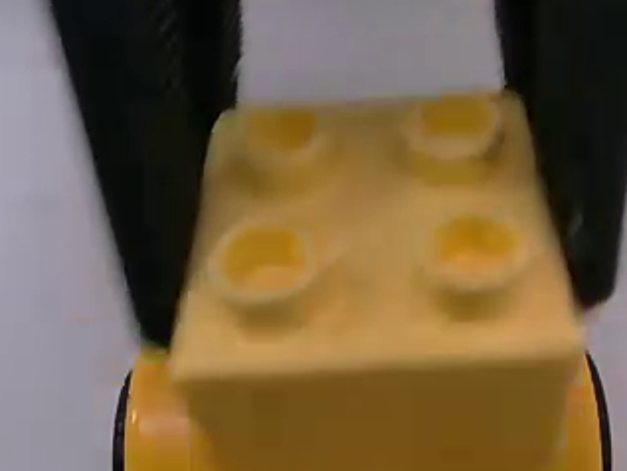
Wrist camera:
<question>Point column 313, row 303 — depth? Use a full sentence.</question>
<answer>From where the picture was taken, point column 313, row 303 is about 6.5 centimeters away.</answer>
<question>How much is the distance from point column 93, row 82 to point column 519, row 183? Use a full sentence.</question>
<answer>distance from point column 93, row 82 to point column 519, row 183 is roughly 3.8 centimeters</answer>
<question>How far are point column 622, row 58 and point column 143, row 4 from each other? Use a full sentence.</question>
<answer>Measured point to point, point column 622, row 58 and point column 143, row 4 are 3.8 centimeters apart.</answer>
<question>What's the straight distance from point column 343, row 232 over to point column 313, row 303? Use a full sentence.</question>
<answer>Point column 343, row 232 and point column 313, row 303 sit about 0.9 centimeters from each other.</answer>
